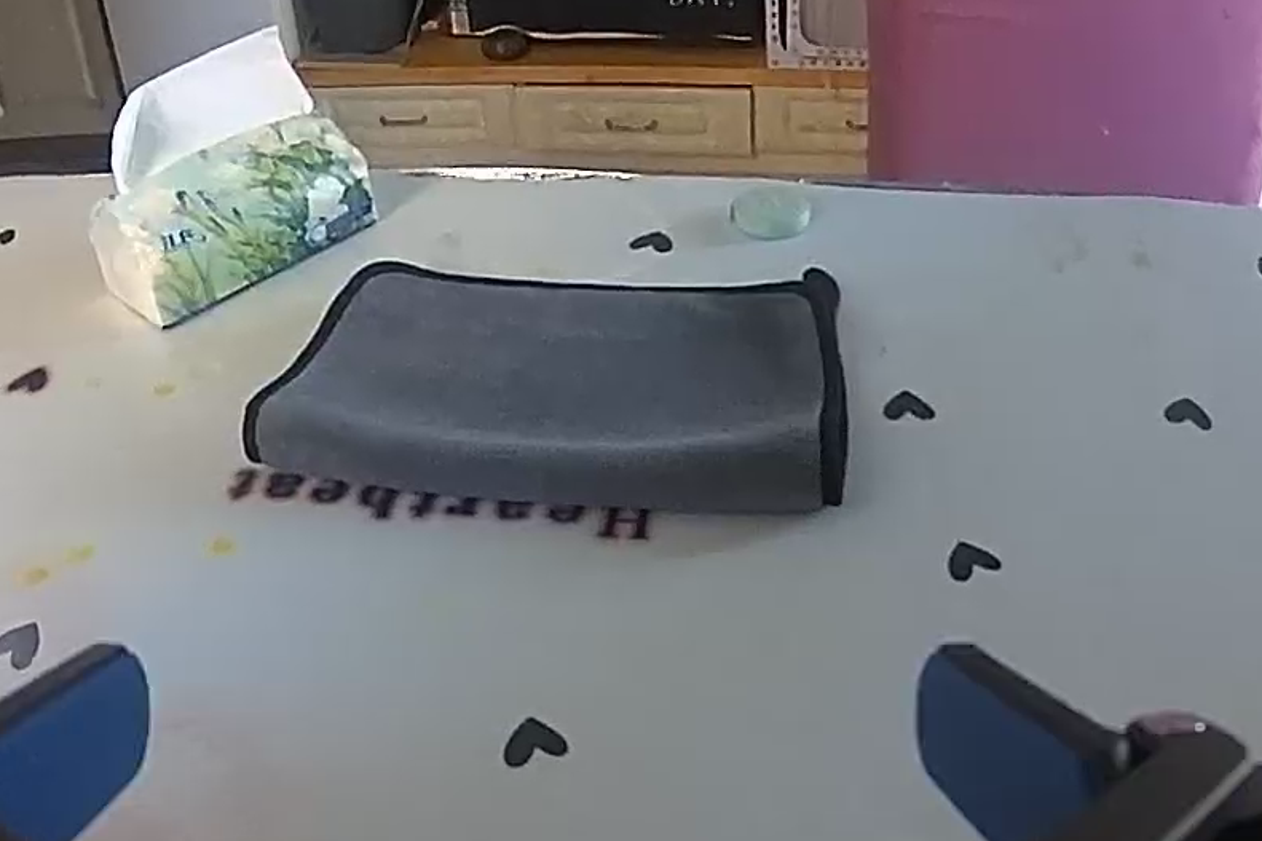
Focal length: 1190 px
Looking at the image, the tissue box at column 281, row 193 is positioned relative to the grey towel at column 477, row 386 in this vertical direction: up.
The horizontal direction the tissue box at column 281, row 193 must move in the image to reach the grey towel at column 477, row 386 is right.
